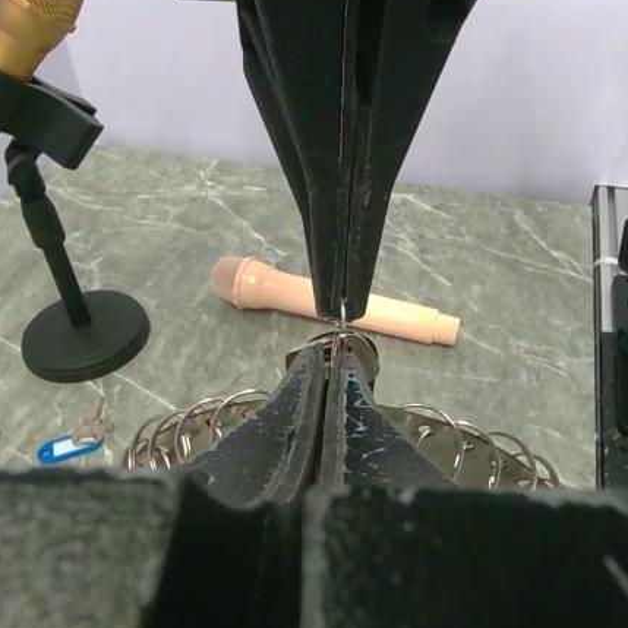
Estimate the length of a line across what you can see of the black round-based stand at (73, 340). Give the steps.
Real size ≈ 10.7 cm
Opposite edges: (24, 357), (146, 317)
Size in the image = √((146 − 24)² + (357 − 317)²) = 128 px
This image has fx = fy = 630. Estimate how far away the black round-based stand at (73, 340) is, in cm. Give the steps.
Distance = focal length × real size / size in the image = 630 × 10.7 / 128 = 52.7 cm
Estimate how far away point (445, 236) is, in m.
0.704
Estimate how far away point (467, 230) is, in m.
0.714
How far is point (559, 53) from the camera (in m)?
0.695
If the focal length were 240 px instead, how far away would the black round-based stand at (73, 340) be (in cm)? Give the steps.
Distance = focal length × real size / size in the image = 240 × 10.7 / 128 = 20.1 cm
